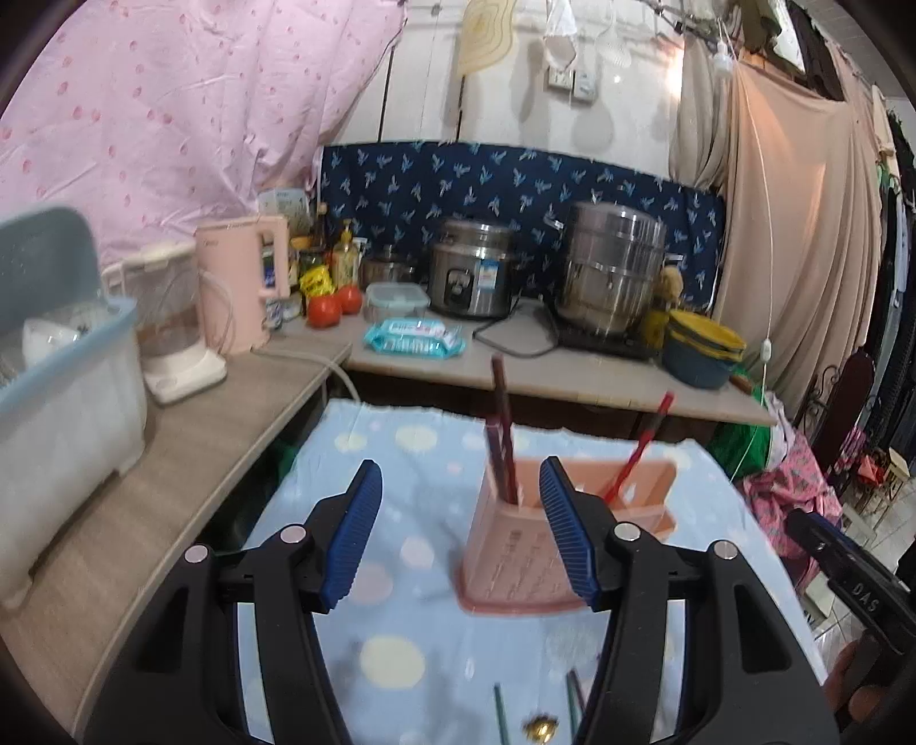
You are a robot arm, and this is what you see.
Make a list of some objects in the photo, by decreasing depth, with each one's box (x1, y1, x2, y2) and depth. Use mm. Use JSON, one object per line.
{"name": "red tomato", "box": [335, 285, 362, 315], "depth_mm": 866}
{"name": "silver rice cooker", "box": [428, 219, 514, 319], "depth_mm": 866}
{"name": "clear plastic container", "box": [364, 283, 430, 324], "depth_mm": 808}
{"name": "red tomato", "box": [307, 295, 341, 328], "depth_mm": 770}
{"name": "stainless steel steamer pot", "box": [545, 202, 666, 336], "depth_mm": 742}
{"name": "blue wet wipes pack", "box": [364, 318, 466, 359], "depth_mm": 705}
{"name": "pink electric kettle", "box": [195, 215, 289, 354], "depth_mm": 487}
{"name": "white blender", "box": [102, 240, 226, 405], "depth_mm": 421}
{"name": "red chopstick", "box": [603, 391, 674, 505], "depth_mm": 271}
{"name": "pink plastic utensil holder", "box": [456, 458, 677, 615], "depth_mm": 238}

